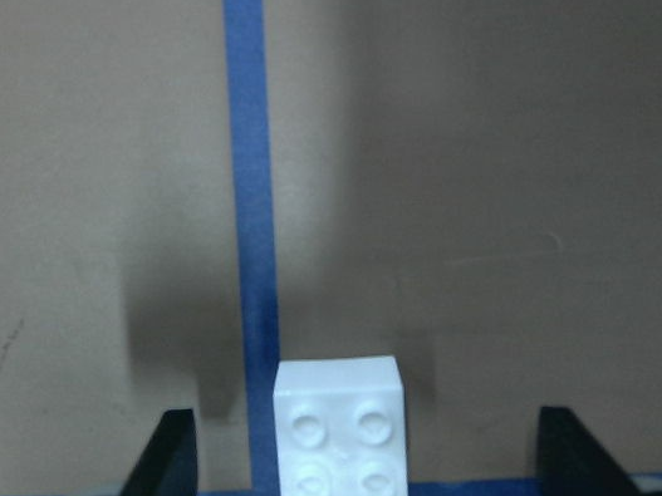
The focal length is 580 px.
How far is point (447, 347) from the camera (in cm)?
16.6
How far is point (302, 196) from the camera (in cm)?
16.0
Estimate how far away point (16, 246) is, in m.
0.162
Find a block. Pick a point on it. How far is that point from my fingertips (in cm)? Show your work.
Where the fingertips would meet: at (370, 417), depth ~ 16.0 cm
Block: at (339, 412), depth ~ 14.9 cm
Ahead = object depth - fingertip depth = 14.9 - 16.0 = -1.1 cm
Right of the fingertips ~ -0.9 cm
Down from the fingertips ~ -0.5 cm
Straight-line distance = sqrt(ahead**2 + right**2 + down**2) = sqrt((-1.1)**2 + (-0.9)**2 + (-0.5)**2) = 1.5 cm
